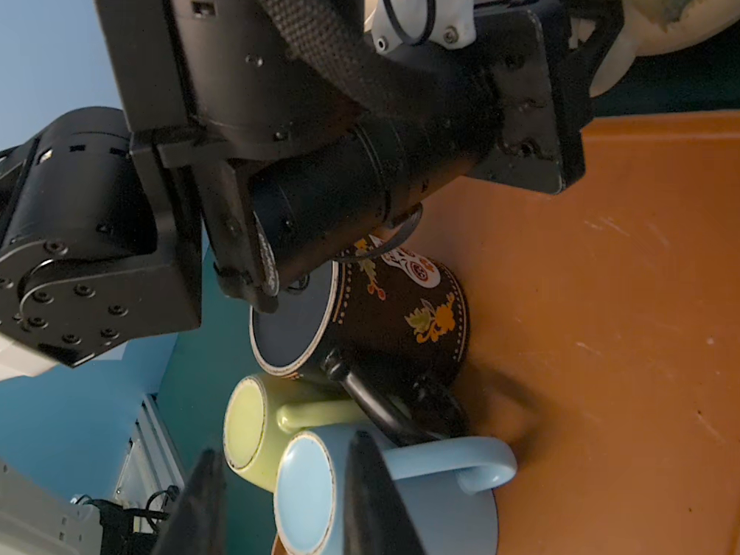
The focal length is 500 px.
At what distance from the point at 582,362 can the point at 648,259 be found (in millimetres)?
60

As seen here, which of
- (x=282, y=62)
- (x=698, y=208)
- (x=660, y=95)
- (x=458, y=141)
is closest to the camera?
(x=282, y=62)

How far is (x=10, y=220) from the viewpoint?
0.480 feet

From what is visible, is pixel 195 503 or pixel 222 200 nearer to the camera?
pixel 195 503

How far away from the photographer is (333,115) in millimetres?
132

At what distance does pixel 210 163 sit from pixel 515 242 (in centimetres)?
25.7

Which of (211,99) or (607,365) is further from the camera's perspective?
(607,365)

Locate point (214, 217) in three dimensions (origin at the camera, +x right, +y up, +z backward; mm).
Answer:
(-48, 17, -145)

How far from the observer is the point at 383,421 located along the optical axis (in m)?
0.295

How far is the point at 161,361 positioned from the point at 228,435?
496mm

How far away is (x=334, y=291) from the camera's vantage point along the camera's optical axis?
297 millimetres

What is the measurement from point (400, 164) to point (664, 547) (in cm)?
20.4

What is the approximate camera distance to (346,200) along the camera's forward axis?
6.23 inches

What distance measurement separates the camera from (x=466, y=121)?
188mm

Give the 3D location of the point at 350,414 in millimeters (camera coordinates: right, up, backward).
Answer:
(-15, -79, -338)

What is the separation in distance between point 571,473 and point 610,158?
162 millimetres

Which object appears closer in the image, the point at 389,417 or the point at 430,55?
the point at 430,55

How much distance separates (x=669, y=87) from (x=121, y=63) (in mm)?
302

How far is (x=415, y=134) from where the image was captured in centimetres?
17.2

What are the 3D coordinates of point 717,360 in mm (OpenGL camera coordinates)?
(147, -30, -267)

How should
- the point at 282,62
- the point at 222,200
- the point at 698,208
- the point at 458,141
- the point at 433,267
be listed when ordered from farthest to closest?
the point at 433,267 > the point at 698,208 > the point at 458,141 > the point at 222,200 > the point at 282,62

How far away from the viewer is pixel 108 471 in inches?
31.32

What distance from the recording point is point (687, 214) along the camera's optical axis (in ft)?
0.938
